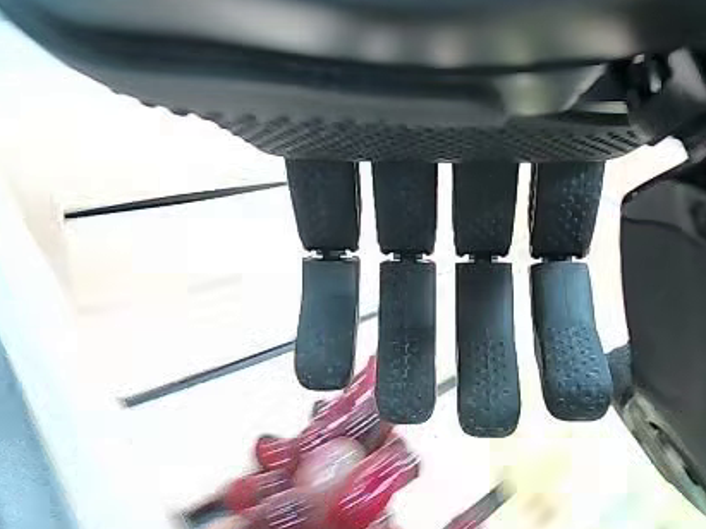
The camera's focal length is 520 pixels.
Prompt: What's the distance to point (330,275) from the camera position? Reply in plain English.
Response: Estimated at 13.4 cm.

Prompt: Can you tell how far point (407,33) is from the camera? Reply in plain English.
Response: That's 5.1 cm.

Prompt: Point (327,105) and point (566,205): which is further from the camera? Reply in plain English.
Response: Point (566,205) is farther.

